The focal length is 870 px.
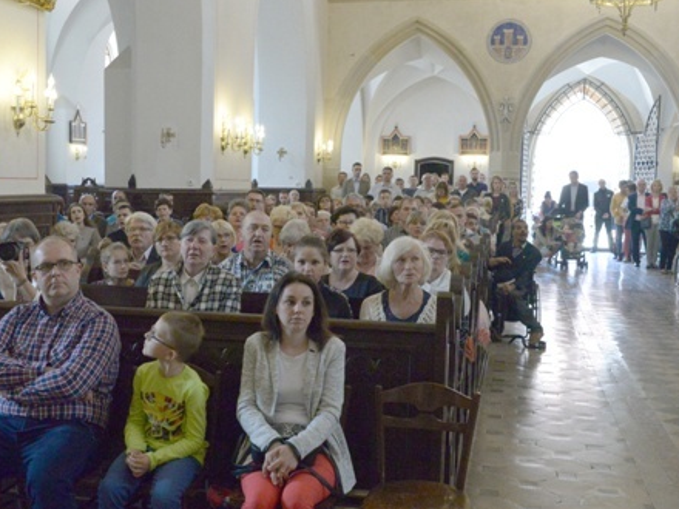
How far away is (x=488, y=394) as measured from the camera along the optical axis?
7212 mm

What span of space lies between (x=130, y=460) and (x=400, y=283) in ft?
6.13

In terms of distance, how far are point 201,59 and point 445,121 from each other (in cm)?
1695

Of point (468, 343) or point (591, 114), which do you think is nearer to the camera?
point (468, 343)

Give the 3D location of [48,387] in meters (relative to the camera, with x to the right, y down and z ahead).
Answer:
(-1.19, 0.55, 3.51)

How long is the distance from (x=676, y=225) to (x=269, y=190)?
7800mm

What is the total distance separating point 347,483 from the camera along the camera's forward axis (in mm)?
3542

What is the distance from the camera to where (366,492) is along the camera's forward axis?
356 cm

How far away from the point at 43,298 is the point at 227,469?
1128 millimetres

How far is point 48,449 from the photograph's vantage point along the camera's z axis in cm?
341

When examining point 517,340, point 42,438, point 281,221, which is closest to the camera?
point 42,438

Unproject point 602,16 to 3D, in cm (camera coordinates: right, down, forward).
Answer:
(530, -481, 1810)

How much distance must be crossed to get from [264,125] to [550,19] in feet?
20.8

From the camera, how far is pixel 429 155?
2725 centimetres

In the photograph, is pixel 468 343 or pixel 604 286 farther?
pixel 604 286

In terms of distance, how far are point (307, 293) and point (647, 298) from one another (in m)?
10.8

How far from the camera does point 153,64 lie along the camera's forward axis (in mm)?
11215

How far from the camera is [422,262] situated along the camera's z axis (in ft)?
15.4

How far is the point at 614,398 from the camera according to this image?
23.4ft

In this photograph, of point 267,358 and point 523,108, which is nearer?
point 267,358

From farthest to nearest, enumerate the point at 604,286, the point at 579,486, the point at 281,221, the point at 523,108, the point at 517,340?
the point at 523,108, the point at 604,286, the point at 517,340, the point at 281,221, the point at 579,486

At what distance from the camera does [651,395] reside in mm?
7264

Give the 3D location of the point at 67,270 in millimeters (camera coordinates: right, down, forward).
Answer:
(-1169, 69, 3691)
